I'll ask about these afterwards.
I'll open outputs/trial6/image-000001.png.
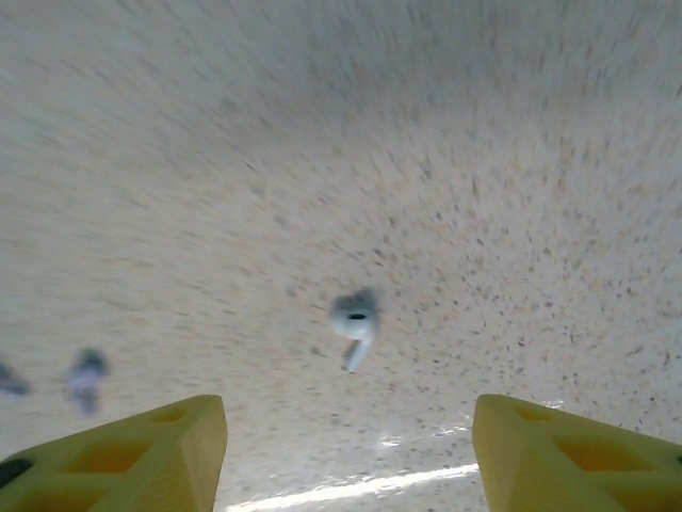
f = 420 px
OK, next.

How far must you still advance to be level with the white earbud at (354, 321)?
9.7 centimetres

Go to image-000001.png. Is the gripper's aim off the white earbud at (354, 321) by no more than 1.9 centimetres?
No

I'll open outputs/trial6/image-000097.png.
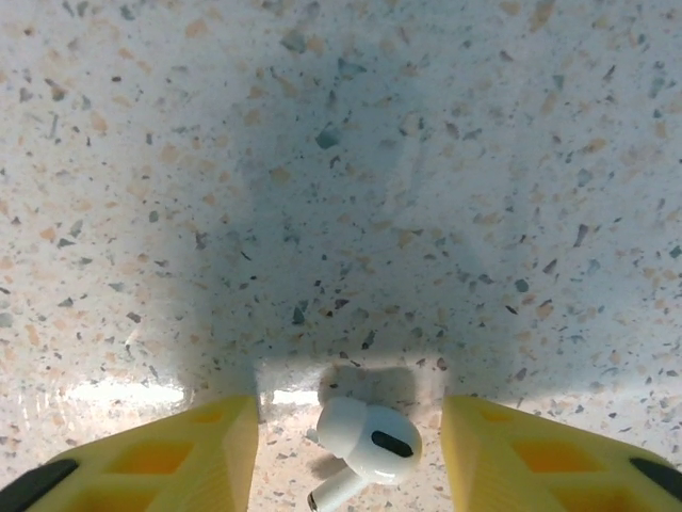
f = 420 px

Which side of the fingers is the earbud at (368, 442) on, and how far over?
0.4 centimetres to the right

